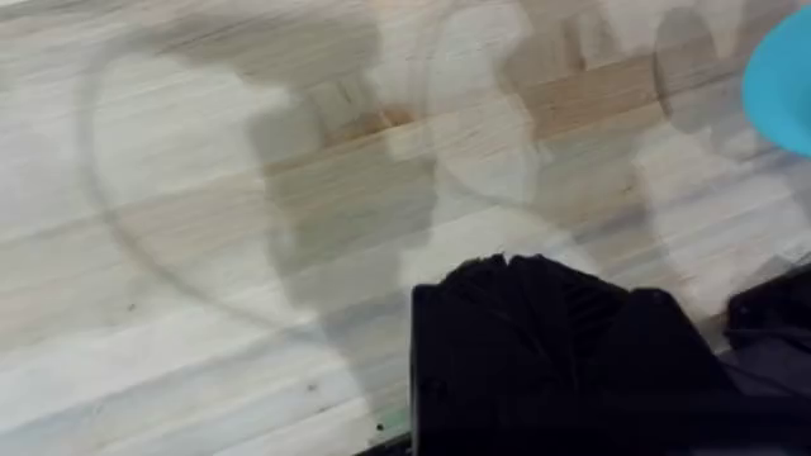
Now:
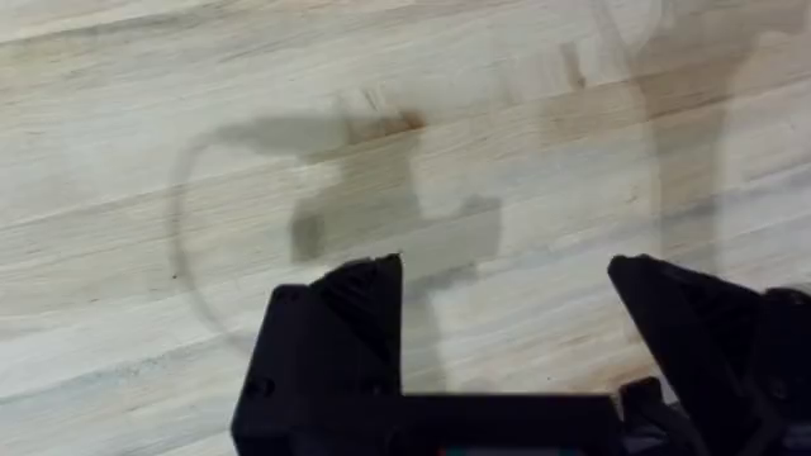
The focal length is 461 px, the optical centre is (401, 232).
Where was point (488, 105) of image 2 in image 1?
[480, 95]
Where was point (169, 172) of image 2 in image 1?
[109, 192]
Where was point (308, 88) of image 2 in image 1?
[271, 82]
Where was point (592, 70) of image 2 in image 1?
[593, 49]
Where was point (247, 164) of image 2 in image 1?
[205, 176]
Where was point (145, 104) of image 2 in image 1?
[68, 110]
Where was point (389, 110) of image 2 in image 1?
[368, 105]
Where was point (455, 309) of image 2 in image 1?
hidden
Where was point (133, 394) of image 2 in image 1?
[98, 434]
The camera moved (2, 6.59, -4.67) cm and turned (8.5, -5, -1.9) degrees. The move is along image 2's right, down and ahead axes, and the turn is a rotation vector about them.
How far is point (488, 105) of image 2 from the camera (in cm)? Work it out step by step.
In image 1: (480, 95)
Lens distortion: small
Corrected for the turn = (480, 95) rotated by (-8.5, 5, 1.9) degrees = (522, 168)
Disparity in y = 168 - 105 = 63 px
Pixels from centre = 168 - 232 = -64 px
Depth = (focal length * move down - pixels from centre * move ahead) / disparity = (461 * 6.59 - (-64) * (-4.67)) / 63 = (3037.99 - 298.88) / 63 = 2739.11 / 63 = 43.5 cm
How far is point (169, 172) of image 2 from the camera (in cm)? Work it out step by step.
In image 1: (109, 192)
Lens distortion: small
Corrected for the turn = (109, 192) rotated by (-8.5, 5, 1.9) degrees = (164, 252)
Disparity in y = 252 - 172 = 80 px
Pixels from centre = 252 - 232 = 20 px
Depth = (focal length * move down - pixels from centre * move ahead) / disparity = (461 * 6.59 - 20 * (-4.67)) / 80 = (3037.99 - (-93.4)) / 80 = 3131.39 / 80 = 39.1 cm
